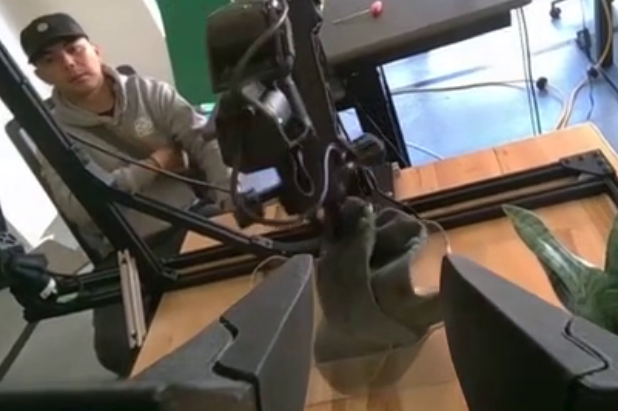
How much approach distance remains between the fingertips and the cloth near (378, 317)?
(A) 12.8 inches
(B) 5.8 inches
(A) 12.8 inches
Along the gripper frame's vertical axis, how far is the cloth near (378, 317) from where the gripper points?
(A) 9.4 inches up
(B) 9.4 inches down
(B) 9.4 inches down
